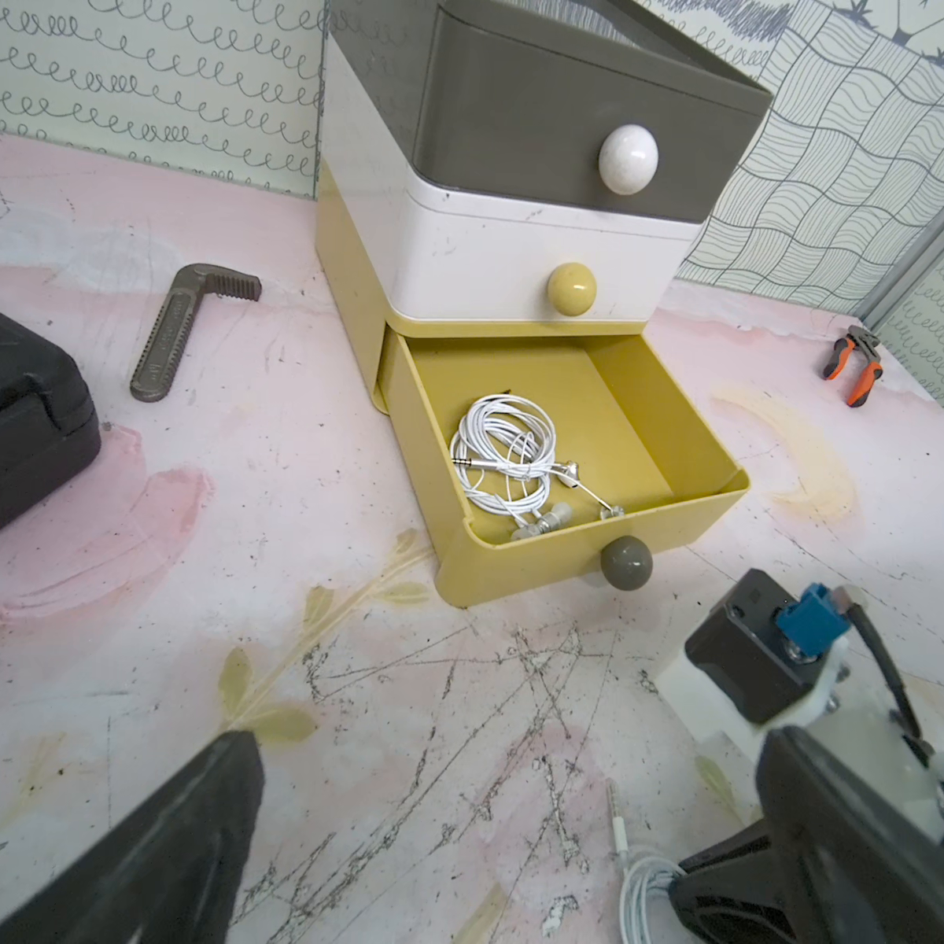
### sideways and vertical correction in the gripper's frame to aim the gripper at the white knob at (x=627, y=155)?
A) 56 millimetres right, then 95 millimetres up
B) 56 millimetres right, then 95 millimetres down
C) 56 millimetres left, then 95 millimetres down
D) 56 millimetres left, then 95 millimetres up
A

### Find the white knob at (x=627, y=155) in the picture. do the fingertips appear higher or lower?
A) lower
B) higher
A

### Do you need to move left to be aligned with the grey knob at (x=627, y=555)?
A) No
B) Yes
A

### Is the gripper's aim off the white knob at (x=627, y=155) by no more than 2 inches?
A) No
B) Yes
A

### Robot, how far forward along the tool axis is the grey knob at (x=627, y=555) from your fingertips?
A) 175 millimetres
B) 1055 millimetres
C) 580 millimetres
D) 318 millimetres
A

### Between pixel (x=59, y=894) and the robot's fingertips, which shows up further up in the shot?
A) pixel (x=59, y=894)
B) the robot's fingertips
B

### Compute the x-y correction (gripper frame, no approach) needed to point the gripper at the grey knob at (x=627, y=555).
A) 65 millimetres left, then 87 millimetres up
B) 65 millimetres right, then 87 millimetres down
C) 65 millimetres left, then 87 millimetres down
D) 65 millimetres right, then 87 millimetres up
B

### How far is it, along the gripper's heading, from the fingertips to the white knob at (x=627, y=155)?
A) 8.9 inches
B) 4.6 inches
A

